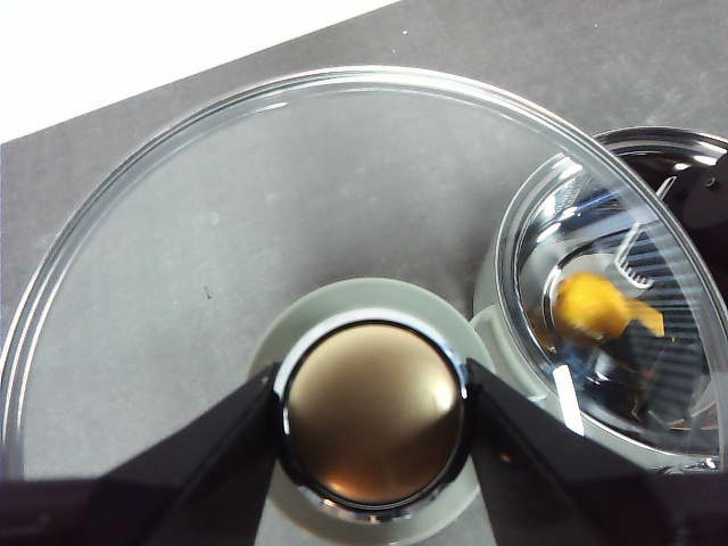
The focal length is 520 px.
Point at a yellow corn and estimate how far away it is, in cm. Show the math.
Pixel: (594, 308)
Edge pixels: (604, 343), (615, 286)
Size in pixels = √((615 - 604)² + (343 - 286)²) = 58 px
Physical size ≈ 4.6 cm
Distance from the camera = focal length · physical size / size in pixels = 520 · 4.6 / 58 = 41.2 cm
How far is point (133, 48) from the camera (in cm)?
56.7
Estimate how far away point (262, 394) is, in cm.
10.9
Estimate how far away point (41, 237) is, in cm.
58.1
